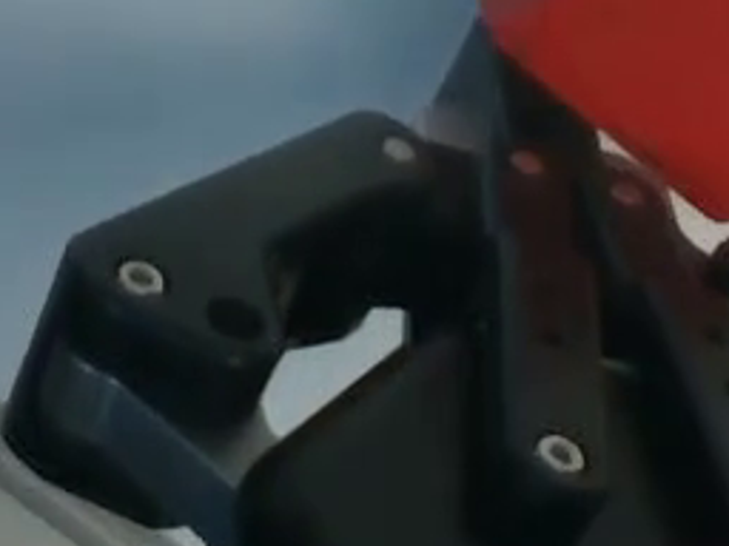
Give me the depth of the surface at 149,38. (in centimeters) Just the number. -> 28.7
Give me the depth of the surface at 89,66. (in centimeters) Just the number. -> 29.0
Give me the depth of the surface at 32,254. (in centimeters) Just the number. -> 31.7
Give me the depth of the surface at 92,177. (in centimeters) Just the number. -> 30.6
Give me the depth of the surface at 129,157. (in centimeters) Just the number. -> 30.3
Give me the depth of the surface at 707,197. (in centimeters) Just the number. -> 23.4
